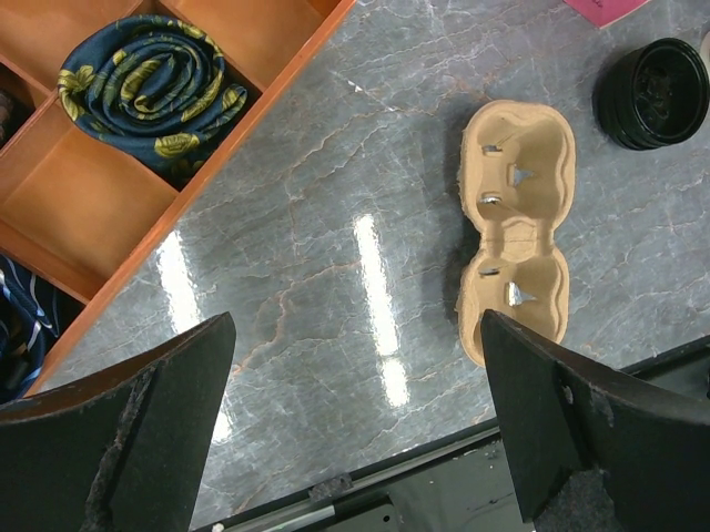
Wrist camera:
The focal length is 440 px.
The lateral move that lines the hand up with the blue-and-yellow cloth at (x=144, y=85) is 5 inches left.
The blue-and-yellow cloth at (x=144, y=85) is at a depth of 10 inches.
